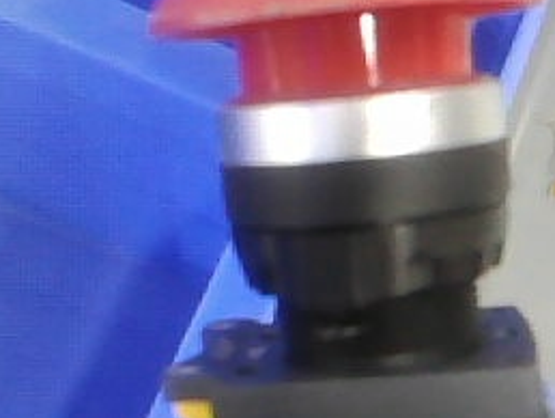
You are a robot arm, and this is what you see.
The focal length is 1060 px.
the depth at the point at (312, 70)?
Estimated at 10.2 cm.
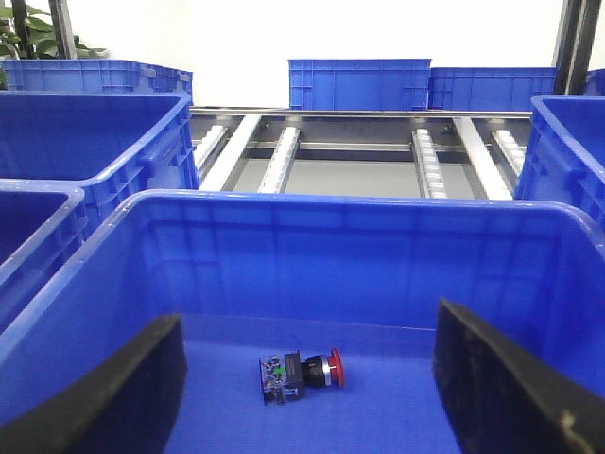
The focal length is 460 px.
the depth at the blue crate at (378, 211)?
Estimated at 43.2 cm.
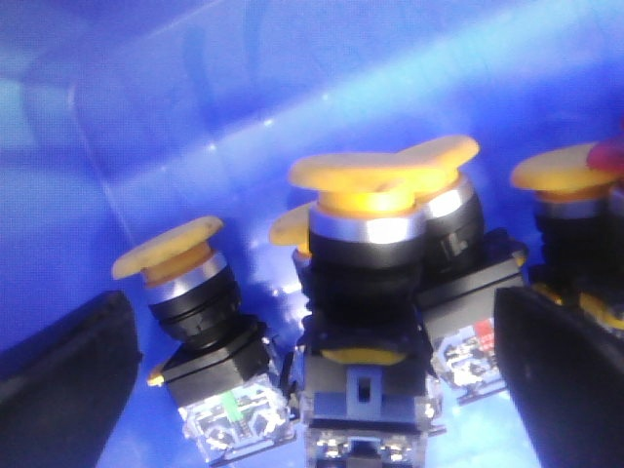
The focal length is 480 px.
the depth at the point at (131, 31)?
Estimated at 15.8 cm.
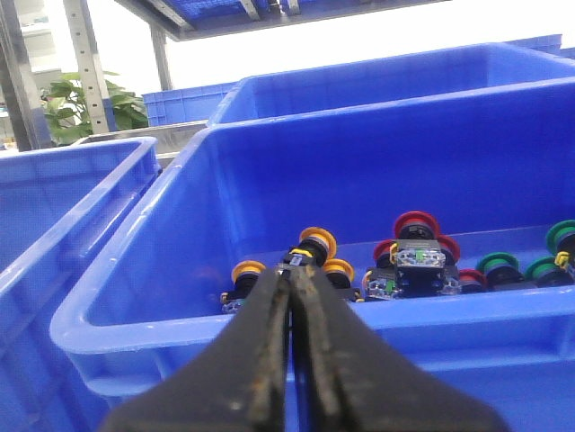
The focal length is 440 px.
the depth at the red-capped buttons at (415, 226)?
Estimated at 37.4 cm.
